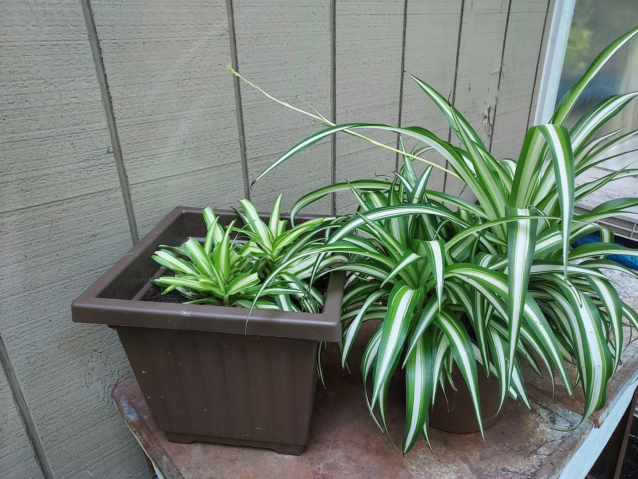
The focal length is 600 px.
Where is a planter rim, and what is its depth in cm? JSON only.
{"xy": [203, 312], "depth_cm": 62.9}
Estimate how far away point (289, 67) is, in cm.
93.4
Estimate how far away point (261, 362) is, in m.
0.664
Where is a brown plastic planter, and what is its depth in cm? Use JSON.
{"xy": [213, 351], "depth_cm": 66.6}
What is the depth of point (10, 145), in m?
0.700
